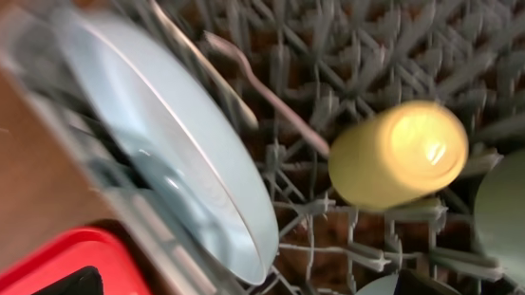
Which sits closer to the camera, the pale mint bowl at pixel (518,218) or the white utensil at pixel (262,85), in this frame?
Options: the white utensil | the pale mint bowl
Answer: the pale mint bowl
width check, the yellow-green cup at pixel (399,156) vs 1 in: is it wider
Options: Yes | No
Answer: Yes
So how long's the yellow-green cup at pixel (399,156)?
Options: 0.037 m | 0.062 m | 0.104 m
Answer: 0.104 m
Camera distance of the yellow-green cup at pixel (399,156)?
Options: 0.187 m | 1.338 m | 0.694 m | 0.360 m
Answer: 0.187 m
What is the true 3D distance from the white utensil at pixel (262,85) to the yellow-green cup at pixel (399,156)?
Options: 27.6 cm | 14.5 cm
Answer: 14.5 cm
